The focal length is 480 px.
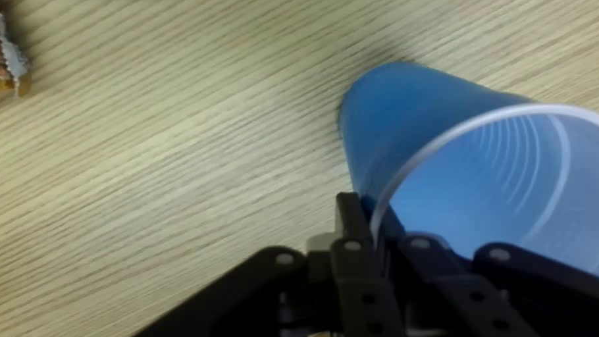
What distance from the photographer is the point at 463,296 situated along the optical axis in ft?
0.326

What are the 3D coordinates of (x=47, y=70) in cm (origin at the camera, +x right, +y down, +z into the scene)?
(-11.7, -4.6, 22.0)

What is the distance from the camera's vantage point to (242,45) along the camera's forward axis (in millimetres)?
229

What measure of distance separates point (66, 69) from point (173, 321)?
16.9cm

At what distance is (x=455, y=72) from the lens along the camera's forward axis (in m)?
0.249

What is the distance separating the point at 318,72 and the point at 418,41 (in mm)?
50

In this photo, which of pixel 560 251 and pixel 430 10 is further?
pixel 430 10

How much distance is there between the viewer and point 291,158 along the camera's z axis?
0.256 m

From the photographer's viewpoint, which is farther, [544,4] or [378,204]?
[544,4]

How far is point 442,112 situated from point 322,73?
99 mm

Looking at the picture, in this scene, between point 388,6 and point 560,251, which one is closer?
point 560,251

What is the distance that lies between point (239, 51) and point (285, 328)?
147 mm

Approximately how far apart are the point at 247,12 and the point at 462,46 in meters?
0.107

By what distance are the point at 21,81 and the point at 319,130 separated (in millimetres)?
141

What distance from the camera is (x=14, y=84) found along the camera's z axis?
8.02 inches

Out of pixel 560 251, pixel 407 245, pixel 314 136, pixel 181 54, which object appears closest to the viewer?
pixel 407 245

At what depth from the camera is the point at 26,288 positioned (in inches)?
10.41

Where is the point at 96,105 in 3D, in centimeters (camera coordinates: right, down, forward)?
(-9.9, -3.1, 23.0)

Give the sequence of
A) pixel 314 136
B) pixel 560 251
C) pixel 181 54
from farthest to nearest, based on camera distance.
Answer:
pixel 314 136, pixel 181 54, pixel 560 251

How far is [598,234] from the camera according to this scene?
0.564 ft

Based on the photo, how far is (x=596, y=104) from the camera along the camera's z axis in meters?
0.269

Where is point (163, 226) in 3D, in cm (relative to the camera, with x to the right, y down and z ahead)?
(-7.5, 3.2, 26.1)

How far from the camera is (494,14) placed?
0.789ft
